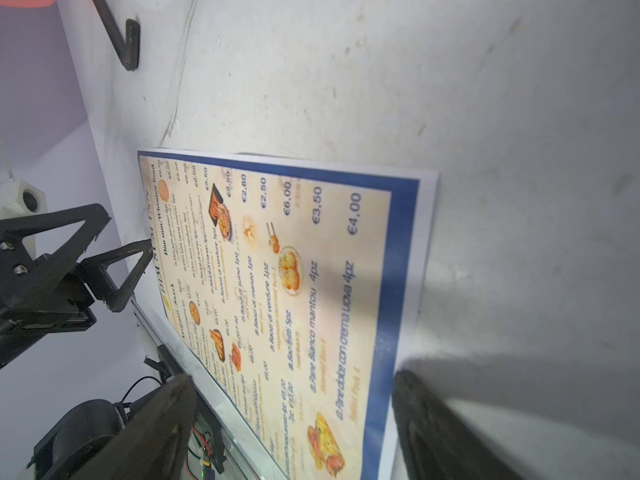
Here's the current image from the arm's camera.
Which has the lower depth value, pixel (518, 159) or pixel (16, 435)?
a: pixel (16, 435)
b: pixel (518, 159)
b

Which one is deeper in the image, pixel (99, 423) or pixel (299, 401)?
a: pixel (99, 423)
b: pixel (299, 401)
a

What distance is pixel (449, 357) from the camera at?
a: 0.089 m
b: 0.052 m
a

